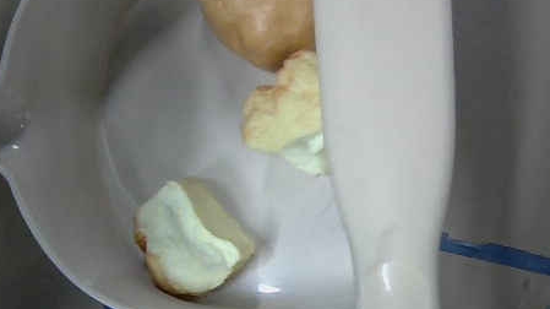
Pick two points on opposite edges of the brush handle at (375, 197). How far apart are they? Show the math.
Real size ~ 3.2 cm
Opposite edges: (336, 199), (448, 194)
Size in the image = sqrt((448 - 336)**2 + (199 - 194)**2) = 112 px
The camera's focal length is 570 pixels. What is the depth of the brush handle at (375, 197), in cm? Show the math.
Distance from the camera = focal length * real size / size in the image = 570 * 3.2 / 112 = 16.3 cm
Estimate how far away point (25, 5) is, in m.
0.281
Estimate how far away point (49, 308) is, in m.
0.328
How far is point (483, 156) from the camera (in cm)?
31.9
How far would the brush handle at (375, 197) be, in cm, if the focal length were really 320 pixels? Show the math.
Distance from the camera = focal length * real size / size in the image = 320 * 3.2 / 112 = 9.1 cm
